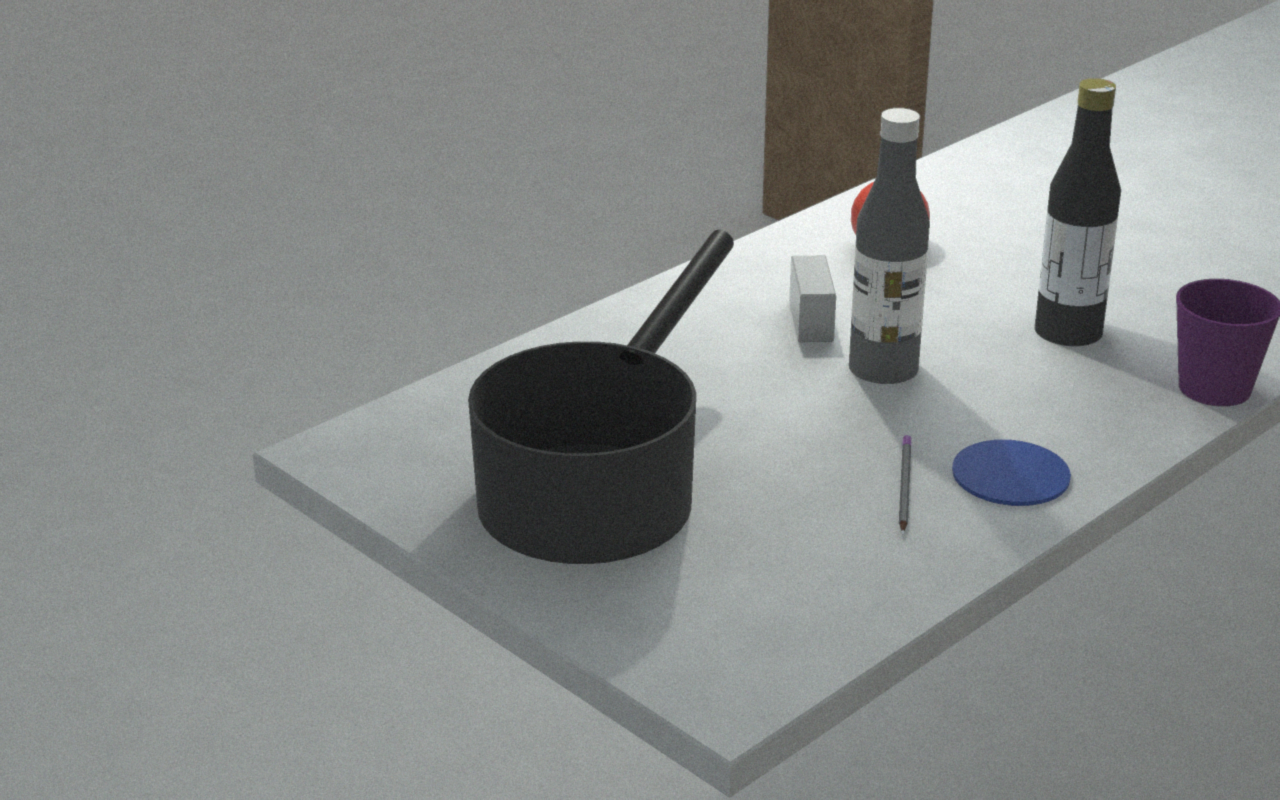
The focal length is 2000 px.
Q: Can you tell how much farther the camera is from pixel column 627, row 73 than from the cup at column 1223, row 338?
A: 2.56 meters
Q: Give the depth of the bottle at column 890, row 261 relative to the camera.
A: 1.64 meters
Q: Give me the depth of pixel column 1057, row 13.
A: 4.50 meters
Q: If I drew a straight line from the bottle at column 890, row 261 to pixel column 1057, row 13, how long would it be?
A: 3.04 meters
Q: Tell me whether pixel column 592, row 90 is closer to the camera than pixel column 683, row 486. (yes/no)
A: no
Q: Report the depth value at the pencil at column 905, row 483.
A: 1.55 meters
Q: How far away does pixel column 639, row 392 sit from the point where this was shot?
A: 1.57 meters
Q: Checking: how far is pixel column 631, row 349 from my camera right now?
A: 1.56 meters
